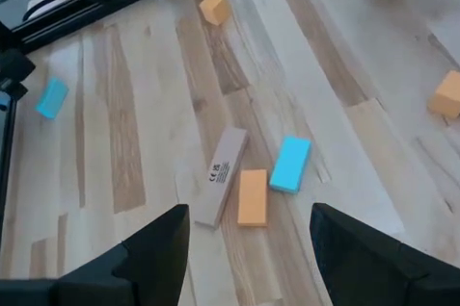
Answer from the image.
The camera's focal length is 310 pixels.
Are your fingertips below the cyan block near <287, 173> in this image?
Yes.
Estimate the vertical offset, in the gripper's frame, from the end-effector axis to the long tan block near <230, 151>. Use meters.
Down 0.059 m.
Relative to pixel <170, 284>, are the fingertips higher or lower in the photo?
Higher.
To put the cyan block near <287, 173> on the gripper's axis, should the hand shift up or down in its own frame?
Down.
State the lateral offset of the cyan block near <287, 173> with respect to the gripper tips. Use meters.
Right 0.061 m.
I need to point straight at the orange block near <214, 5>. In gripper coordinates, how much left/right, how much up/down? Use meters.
Left 0.022 m and up 0.118 m.
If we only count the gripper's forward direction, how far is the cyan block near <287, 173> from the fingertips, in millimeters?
About 218 mm.
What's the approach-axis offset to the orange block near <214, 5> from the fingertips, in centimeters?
About 42.8 cm.
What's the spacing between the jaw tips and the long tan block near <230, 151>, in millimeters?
About 266 mm.
